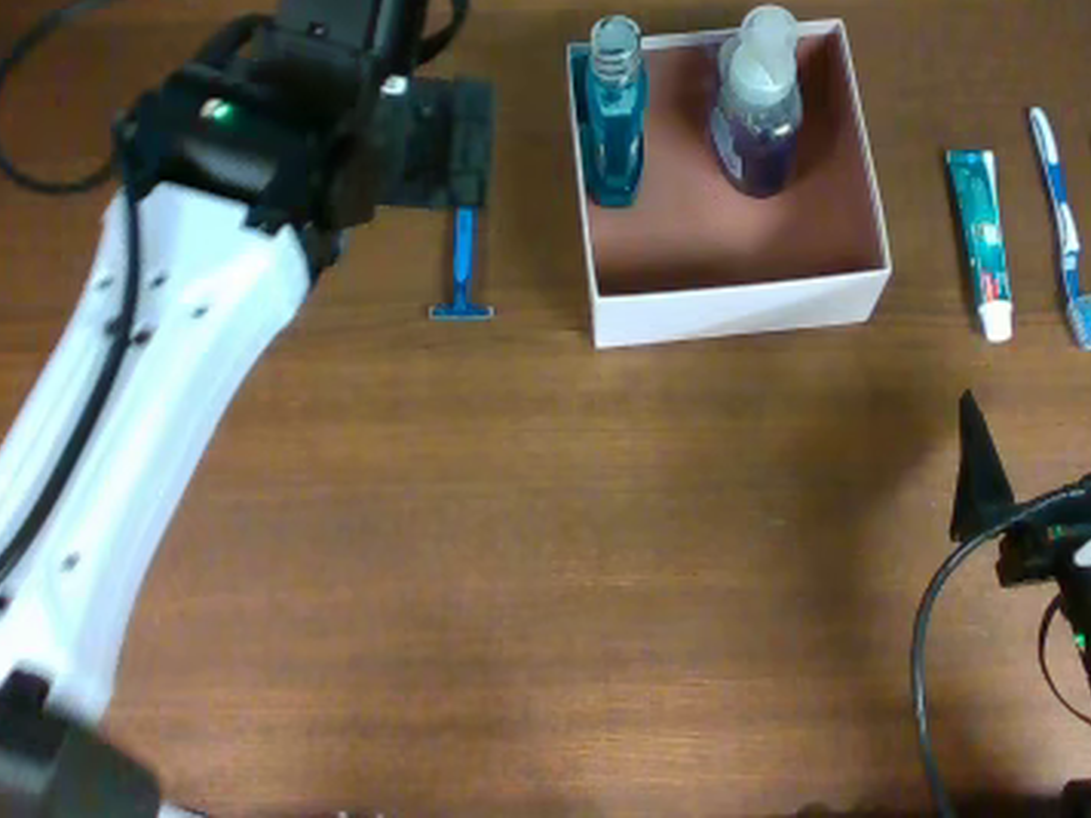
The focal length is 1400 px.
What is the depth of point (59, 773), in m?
0.397
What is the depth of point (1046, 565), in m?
0.724
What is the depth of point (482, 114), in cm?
71.6
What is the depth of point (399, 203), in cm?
69.5
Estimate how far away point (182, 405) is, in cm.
46.6
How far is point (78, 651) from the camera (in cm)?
42.2
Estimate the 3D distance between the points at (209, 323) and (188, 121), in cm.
8.2
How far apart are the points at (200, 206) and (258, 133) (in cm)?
3.6
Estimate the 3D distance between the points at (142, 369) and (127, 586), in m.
0.071
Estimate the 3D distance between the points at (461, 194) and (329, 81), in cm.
16.5
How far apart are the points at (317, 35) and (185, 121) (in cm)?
7.5
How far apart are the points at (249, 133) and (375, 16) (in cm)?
9.1
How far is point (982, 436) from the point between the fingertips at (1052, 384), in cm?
6.4
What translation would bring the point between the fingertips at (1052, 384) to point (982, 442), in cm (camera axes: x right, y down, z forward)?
-4.9, 2.8, -3.7
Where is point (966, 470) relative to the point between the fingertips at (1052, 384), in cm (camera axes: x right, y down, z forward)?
-5.0, 4.6, -1.0
